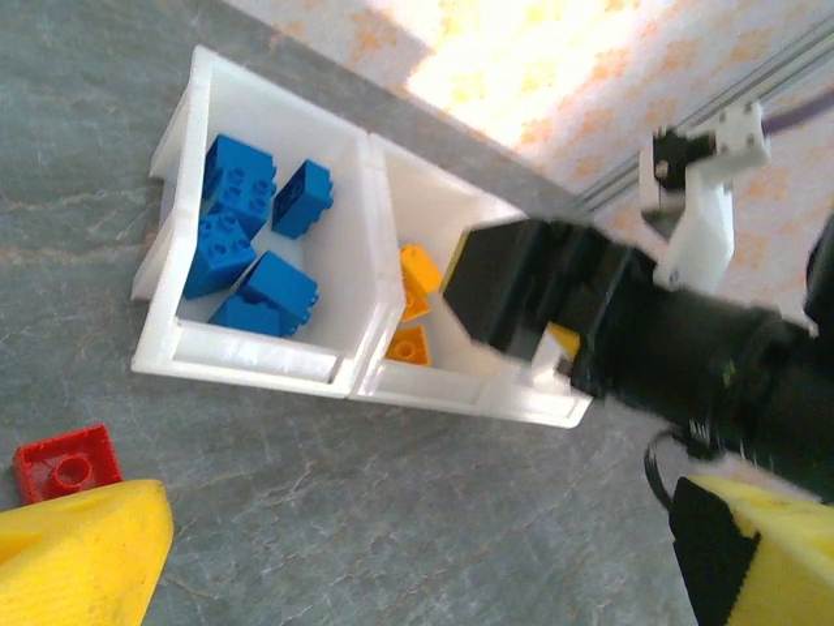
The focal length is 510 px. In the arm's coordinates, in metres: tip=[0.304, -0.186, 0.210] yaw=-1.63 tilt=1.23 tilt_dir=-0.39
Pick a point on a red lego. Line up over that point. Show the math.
Red lego: at (73, 462)
Going straight down, the gripper lands at: (111, 612)
Gap right in the picture: about -0.037 m
Gap up in the picture: about 0.050 m
Picture right, in the arm's axes = (cos(yaw), sin(yaw)) = (cos(-1.63), sin(-1.63)) = (-0.059, -0.998)
Picture up, in the arm's axes = (-sin(yaw), cos(yaw)) = (0.998, -0.059)
Move = gap right * picture right + gap up * picture up = -0.037 * (-0.059, -0.998) + 0.050 * (0.998, -0.059) = (0.052, 0.034) m
Goal = tip + move = (0.304, -0.186) + (0.052, 0.034) = (0.356, -0.152) m
Length of the move = sqrt(0.052^2 + 0.034^2) = 0.062 m
Lined up already (within 0.02 m)? 0.062 >= 0.02, so no
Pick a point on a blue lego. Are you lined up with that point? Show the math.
Blue lego: at (305, 196)
Going straight down, the gripper lands at: (111, 612)
Gap right in the picture: about 0.028 m
Gap up in the picture: about 0.237 m
Picture right, in the arm's axes = (cos(yaw), sin(yaw)) = (cos(-1.63), sin(-1.63)) = (-0.059, -0.998)
Picture up, in the arm's axes = (-sin(yaw), cos(yaw)) = (0.998, -0.059)
Move = gap right * picture right + gap up * picture up = 0.028 * (-0.059, -0.998) + 0.237 * (0.998, -0.059) = (0.235, -0.042) m
Goal = tip + move = (0.304, -0.186) + (0.235, -0.042) = (0.539, -0.228) m
Length of the move = sqrt(0.235^2 + (-0.042)^2) = 0.239 m
Lined up (within 0.02 m)? 0.239 >= 0.02, so no
